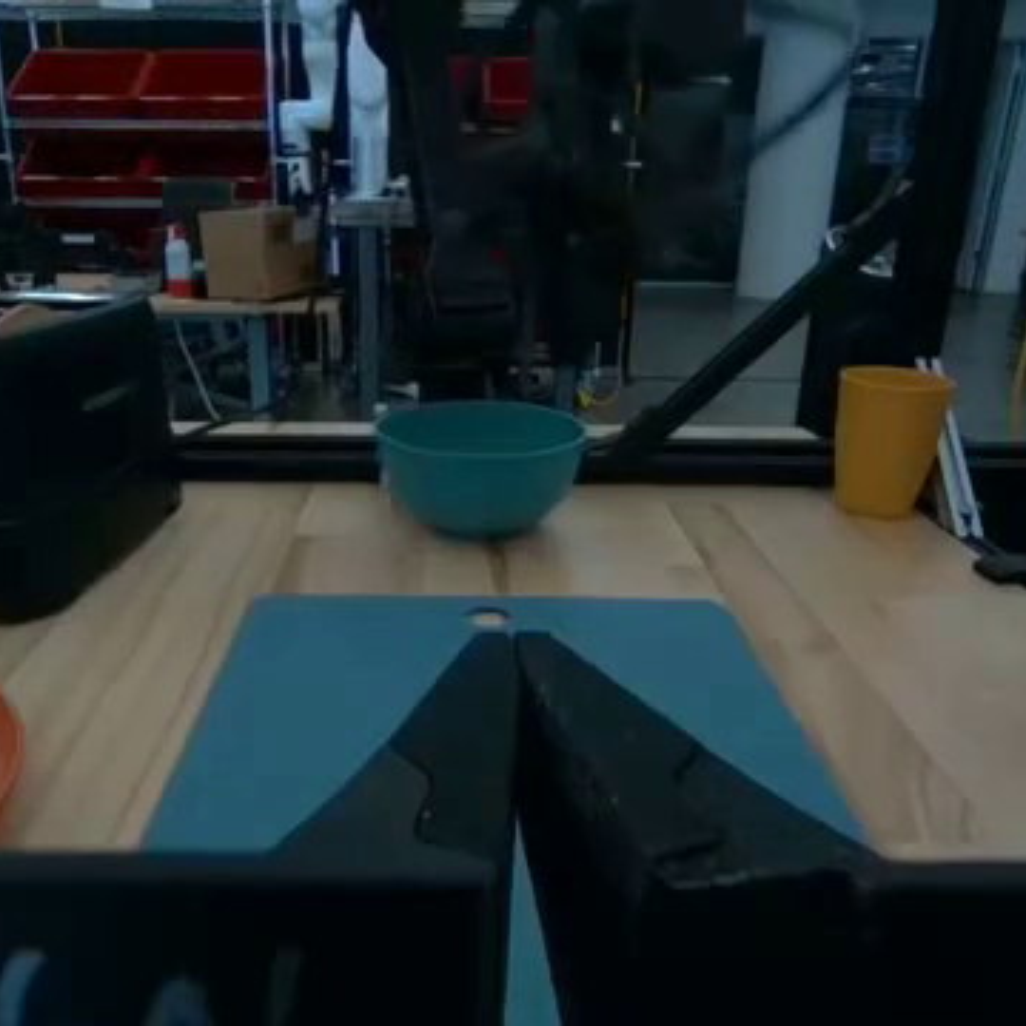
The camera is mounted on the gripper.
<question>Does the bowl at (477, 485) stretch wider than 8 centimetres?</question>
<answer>yes</answer>
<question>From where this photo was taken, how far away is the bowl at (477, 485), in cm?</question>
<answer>about 62.6 centimetres</answer>
